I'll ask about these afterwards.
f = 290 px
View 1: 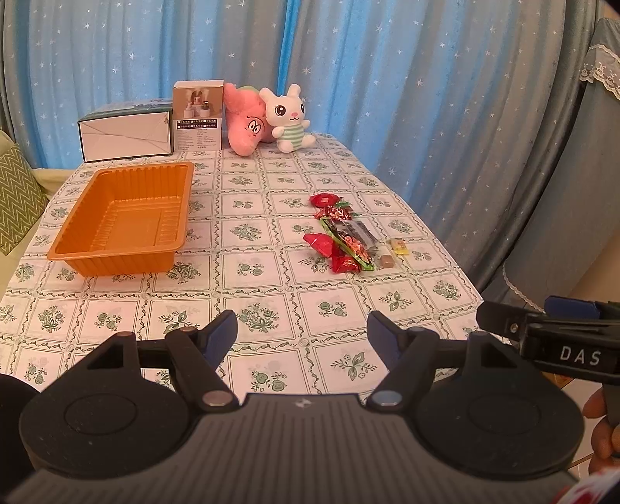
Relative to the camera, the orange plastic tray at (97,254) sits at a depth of 304 millimeters.
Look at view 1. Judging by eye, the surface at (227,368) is 294 millimeters from the camera.
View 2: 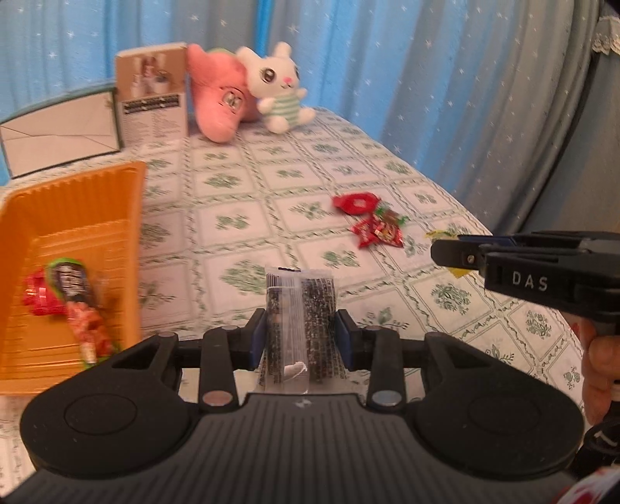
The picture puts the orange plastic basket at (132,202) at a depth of 241 millimeters.
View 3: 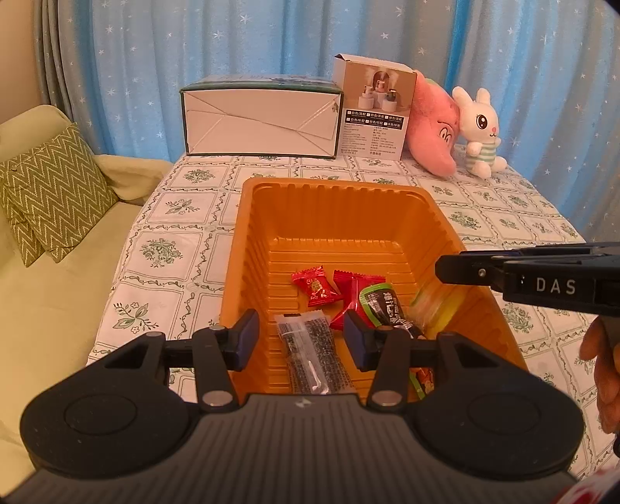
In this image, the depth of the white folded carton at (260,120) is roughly 453 millimeters.
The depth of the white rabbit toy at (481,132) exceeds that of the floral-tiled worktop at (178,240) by 146 millimeters.
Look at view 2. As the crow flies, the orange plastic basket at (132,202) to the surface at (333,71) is 698 millimeters.
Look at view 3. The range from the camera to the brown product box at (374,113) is 468 millimeters.
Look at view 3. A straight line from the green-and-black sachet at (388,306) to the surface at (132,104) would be 1104 millimeters long.
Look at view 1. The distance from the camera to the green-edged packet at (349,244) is 445 millimeters.
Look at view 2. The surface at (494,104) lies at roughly 799 millimeters from the camera.
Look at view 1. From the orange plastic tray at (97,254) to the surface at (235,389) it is 240 millimeters.
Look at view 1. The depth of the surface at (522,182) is 998 millimeters.
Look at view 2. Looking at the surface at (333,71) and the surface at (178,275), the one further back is the surface at (333,71).
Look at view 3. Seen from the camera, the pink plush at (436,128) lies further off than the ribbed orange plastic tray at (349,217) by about 162 millimeters.
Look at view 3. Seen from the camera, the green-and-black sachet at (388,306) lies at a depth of 223 millimeters.
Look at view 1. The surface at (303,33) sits 730 millimeters from the camera.
